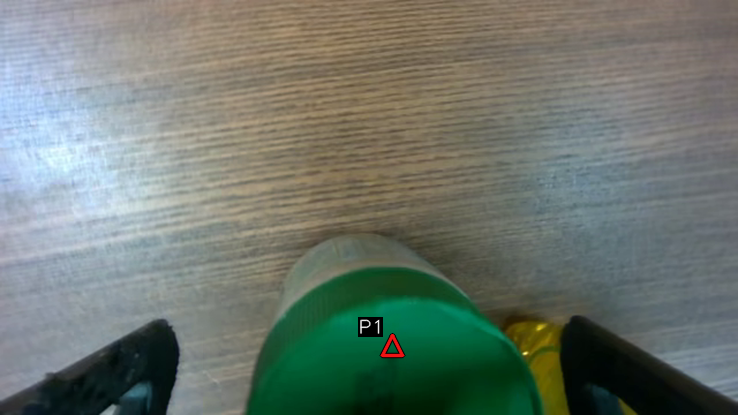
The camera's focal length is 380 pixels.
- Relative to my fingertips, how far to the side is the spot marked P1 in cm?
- right by 0.5cm
